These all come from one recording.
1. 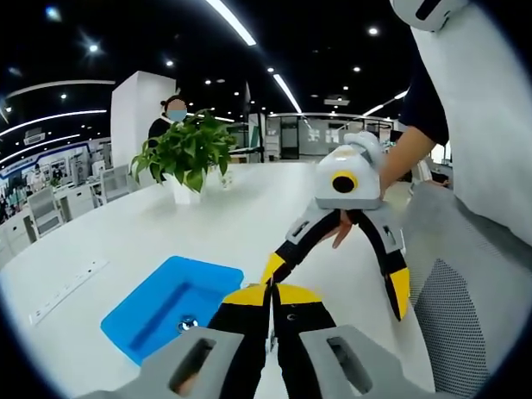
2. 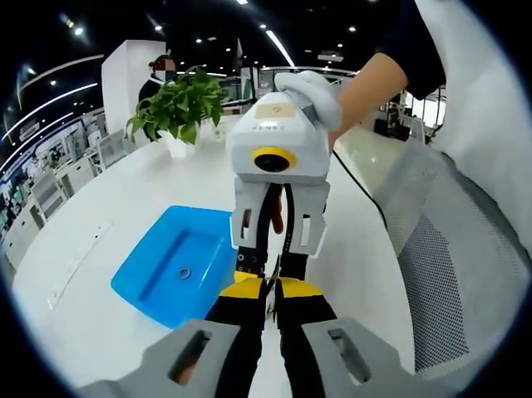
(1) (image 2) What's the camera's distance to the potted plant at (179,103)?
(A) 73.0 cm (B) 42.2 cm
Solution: (B)
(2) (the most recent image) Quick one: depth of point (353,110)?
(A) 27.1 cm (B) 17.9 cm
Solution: (B)
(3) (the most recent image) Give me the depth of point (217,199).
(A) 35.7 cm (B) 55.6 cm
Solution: (A)
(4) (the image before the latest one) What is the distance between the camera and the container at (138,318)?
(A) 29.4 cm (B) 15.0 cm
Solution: (B)
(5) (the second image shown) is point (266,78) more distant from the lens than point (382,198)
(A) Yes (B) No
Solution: (A)
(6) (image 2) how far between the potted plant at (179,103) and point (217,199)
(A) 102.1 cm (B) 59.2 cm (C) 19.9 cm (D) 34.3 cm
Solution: (D)
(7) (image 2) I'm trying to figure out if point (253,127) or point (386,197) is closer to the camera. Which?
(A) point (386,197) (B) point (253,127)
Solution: (B)
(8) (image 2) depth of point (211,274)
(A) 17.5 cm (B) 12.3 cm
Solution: (A)
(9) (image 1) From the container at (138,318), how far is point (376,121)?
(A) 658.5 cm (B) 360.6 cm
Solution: (A)
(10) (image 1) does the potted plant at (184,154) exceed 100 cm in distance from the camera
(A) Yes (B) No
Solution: (B)
